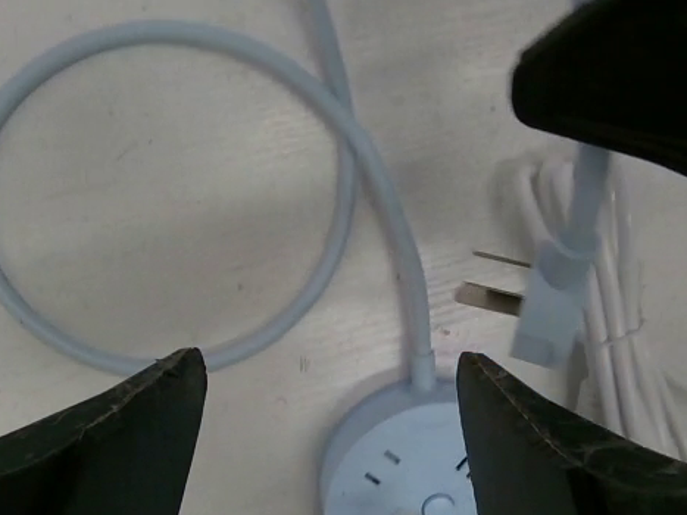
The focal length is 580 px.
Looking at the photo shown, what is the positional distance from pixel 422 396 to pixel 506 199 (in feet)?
0.309

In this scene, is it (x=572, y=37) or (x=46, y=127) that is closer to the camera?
(x=572, y=37)

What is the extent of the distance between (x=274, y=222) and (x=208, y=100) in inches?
2.20

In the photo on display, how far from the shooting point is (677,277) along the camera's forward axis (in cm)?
26.9

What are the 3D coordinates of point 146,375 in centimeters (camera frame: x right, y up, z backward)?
(-4.2, -2.5, -12.2)

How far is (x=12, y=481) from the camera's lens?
6.7 cm

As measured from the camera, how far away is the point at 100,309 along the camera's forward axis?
0.247m

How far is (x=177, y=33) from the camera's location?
0.772 feet

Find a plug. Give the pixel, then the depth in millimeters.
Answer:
(546, 306), 174 millimeters

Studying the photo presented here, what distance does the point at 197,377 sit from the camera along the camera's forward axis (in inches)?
5.76

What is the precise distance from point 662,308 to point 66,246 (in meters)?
0.270

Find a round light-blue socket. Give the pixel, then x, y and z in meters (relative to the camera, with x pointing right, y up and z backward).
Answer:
(399, 492), at (0.024, -0.102, -0.244)

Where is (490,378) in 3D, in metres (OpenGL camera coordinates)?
(0.031, -0.025, -0.118)

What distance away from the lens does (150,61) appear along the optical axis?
9.29 inches

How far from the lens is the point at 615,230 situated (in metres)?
0.252

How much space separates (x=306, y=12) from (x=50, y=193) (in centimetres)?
12.8

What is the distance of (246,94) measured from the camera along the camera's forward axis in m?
0.241

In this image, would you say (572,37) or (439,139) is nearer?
(572,37)
